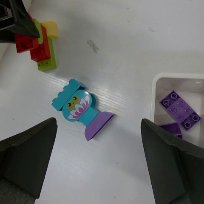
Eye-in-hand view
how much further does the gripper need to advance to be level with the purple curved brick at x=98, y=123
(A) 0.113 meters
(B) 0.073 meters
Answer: B
